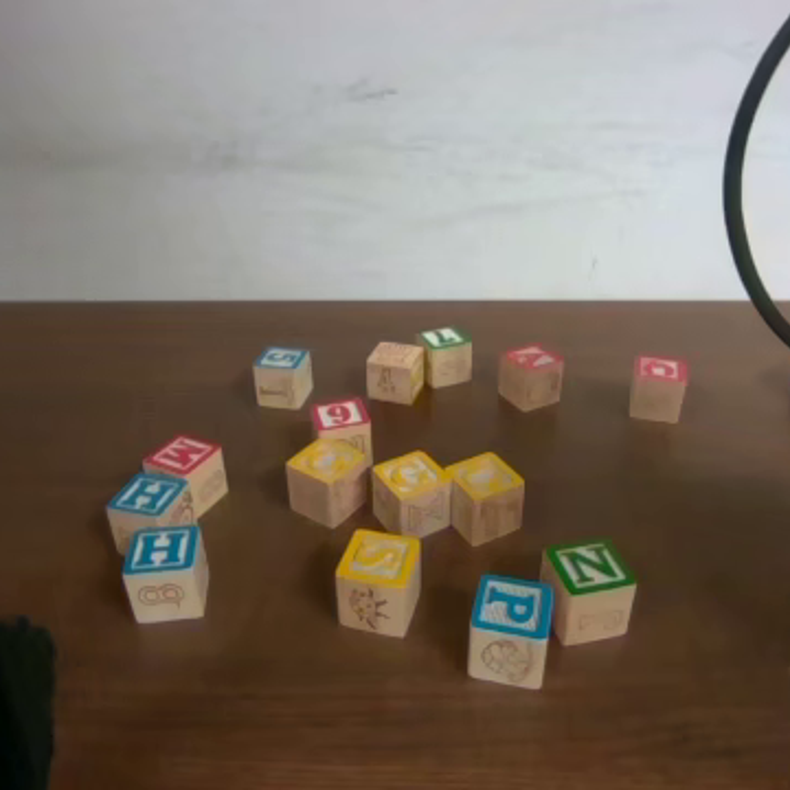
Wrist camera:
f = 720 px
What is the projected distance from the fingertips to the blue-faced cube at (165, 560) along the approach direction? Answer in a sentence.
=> Measured along the approach axis, the fingertips are short of the blue-faced cube at (165, 560) by 17.2 cm.
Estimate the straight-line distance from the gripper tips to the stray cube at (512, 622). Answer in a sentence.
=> The gap between the jaw tips and the stray cube at (512, 622) is about 19.5 cm.
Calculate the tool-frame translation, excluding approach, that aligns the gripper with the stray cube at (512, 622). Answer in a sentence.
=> In the gripper's own frame, pointing the fingers straight at the stray cube at (512, 622) calls for a shift of 4.3 cm right and 12.9 cm down.
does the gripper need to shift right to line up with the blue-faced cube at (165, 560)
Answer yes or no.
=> no
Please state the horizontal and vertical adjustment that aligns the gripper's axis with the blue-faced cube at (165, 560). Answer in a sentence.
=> The alignment correction needed for the blue-faced cube at (165, 560) in the gripper's own frame is 10.2 cm left and 12.6 cm down.
